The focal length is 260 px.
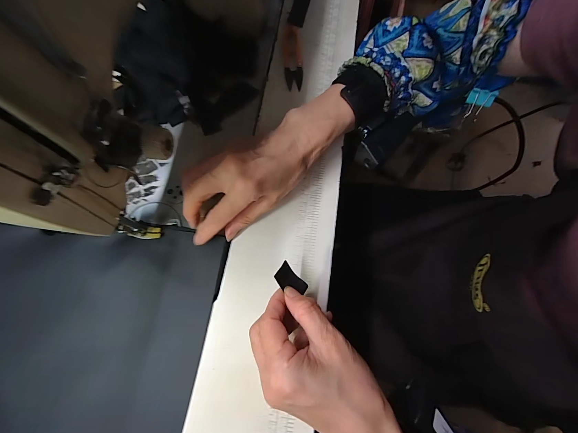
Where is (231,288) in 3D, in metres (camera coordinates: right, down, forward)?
(-0.059, 0.073, 0.264)

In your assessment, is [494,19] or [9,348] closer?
[494,19]

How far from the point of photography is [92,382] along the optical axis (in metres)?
0.243

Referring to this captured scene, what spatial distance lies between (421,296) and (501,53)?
0.363m

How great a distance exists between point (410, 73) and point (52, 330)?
1.420 feet

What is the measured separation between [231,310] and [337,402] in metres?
0.129

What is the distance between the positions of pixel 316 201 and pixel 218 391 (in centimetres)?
21.0

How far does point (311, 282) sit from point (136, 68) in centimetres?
33.5

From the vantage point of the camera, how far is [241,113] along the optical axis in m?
0.331

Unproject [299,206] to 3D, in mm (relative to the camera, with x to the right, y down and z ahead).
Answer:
(11, -11, 292)

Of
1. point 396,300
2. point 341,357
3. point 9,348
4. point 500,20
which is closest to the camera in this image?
point 341,357

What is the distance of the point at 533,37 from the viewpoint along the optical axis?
0.211 metres

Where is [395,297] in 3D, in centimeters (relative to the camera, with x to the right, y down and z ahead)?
(19.3, 14.5, 47.0)

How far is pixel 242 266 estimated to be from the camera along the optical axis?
0.270 m

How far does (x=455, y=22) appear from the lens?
236 millimetres

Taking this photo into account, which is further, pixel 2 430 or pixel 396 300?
pixel 396 300

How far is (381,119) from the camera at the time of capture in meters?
0.273

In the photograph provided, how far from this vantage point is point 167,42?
1.092 ft

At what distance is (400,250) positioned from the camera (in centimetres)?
46.4

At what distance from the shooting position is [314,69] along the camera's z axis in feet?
1.144

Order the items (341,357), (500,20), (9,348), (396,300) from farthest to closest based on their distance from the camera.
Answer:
(396,300)
(9,348)
(500,20)
(341,357)

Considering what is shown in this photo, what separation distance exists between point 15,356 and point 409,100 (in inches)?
18.22

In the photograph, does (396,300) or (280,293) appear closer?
(280,293)
